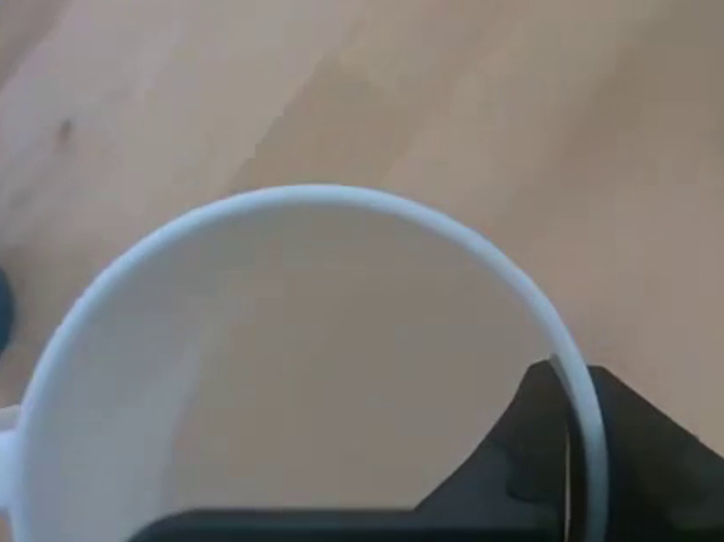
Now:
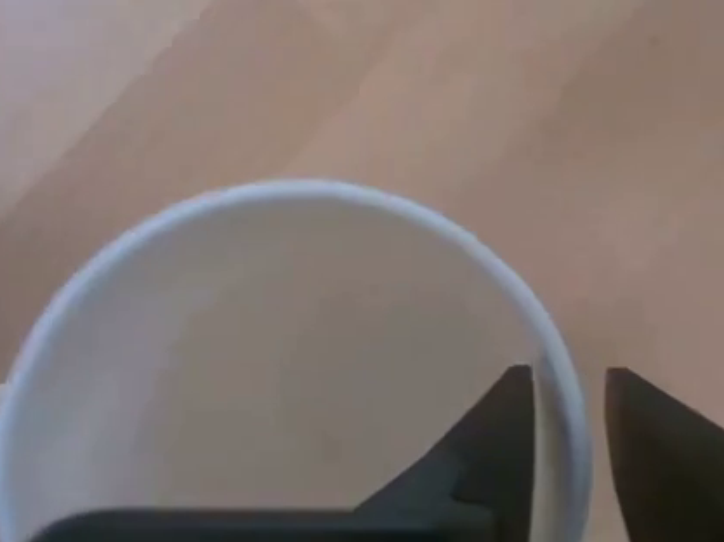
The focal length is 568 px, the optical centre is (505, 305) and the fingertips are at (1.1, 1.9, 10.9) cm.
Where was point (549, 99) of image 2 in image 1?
[565, 125]
